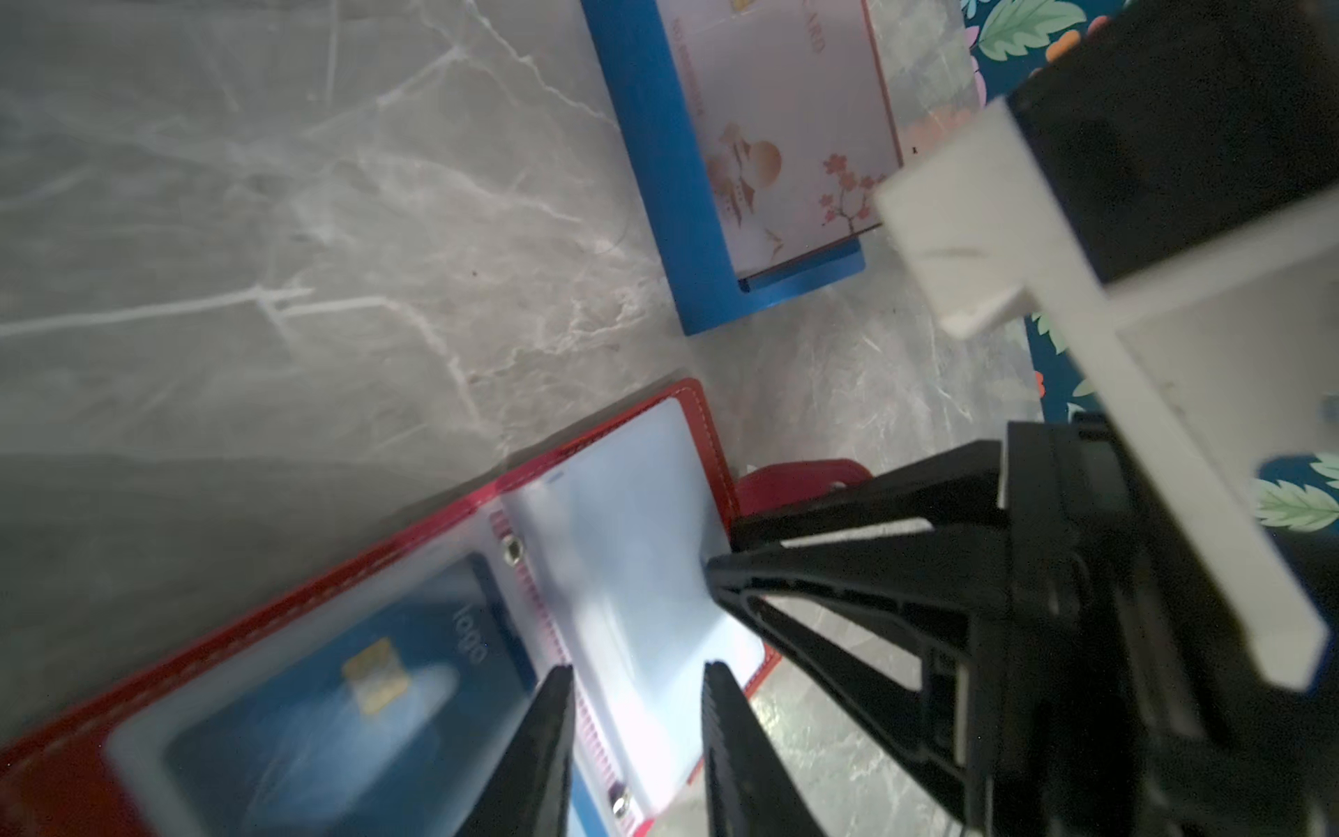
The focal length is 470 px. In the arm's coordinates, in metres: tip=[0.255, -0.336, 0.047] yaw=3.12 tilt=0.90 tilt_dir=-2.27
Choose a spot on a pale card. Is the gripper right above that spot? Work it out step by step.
Pale card: pixel (790, 123)
Going straight down, the gripper lands at: (560, 656)
Offset right in the picture ≈ 0.050 m
Offset up in the picture ≈ 0.144 m
Picture right, in the arm's axes = (cos(yaw), sin(yaw)) = (cos(3.12), sin(3.12)) = (-1.000, 0.022)
Picture up, in the arm's axes = (-sin(yaw), cos(yaw)) = (-0.022, -1.000)
Move = offset right * picture right + offset up * picture up = 0.050 * (-1.000, 0.022) + 0.144 * (-0.022, -1.000) = (-0.053, -0.143) m
Goal = tip + move = (0.255, -0.336) + (-0.053, -0.143) = (0.202, -0.479) m
Length of the move = sqrt((-0.053)^2 + (-0.143)^2) = 0.153 m
Lined up (within 0.02 m)? 0.153 >= 0.02, so no
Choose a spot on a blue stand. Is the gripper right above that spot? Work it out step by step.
Blue stand: pixel (653, 166)
Going straight down, the gripper lands at: (560, 656)
Offset right in the picture ≈ 0.024 m
Offset up in the picture ≈ 0.139 m
Picture right, in the arm's axes = (cos(yaw), sin(yaw)) = (cos(3.12), sin(3.12)) = (-1.000, 0.022)
Picture up, in the arm's axes = (-sin(yaw), cos(yaw)) = (-0.022, -1.000)
Move = offset right * picture right + offset up * picture up = 0.024 * (-1.000, 0.022) + 0.139 * (-0.022, -1.000) = (-0.027, -0.138) m
Goal = tip + move = (0.255, -0.336) + (-0.027, -0.138) = (0.228, -0.474) m
Length of the move = sqrt((-0.027)^2 + (-0.138)^2) = 0.141 m
Lined up (within 0.02 m)? 0.141 >= 0.02, so no
